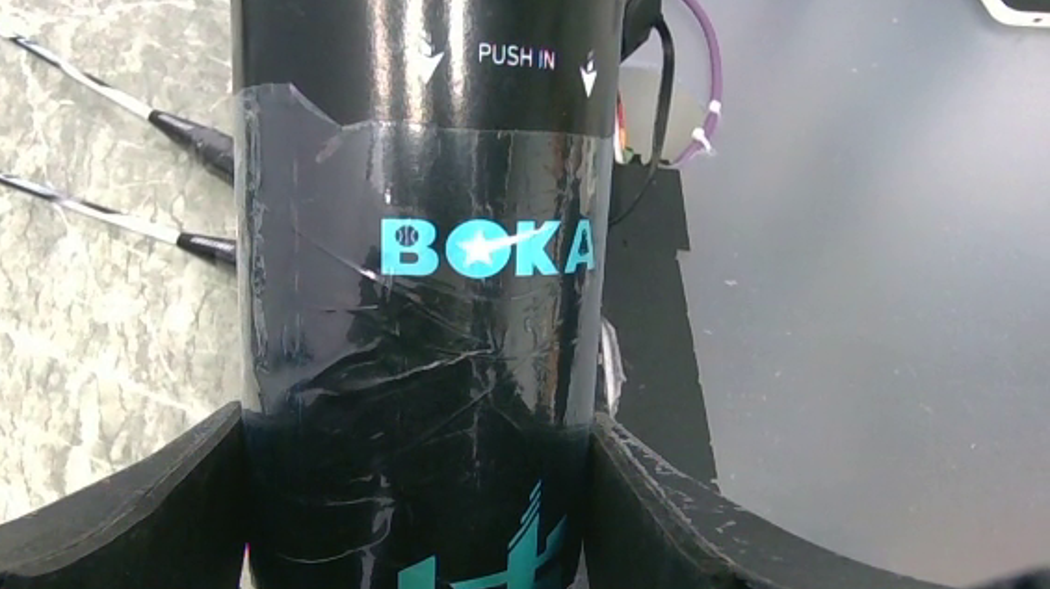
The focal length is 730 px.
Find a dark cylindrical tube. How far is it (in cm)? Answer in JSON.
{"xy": [428, 56], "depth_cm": 9.3}
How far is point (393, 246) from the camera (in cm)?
9.8
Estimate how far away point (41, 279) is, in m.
0.411
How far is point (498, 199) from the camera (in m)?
0.099
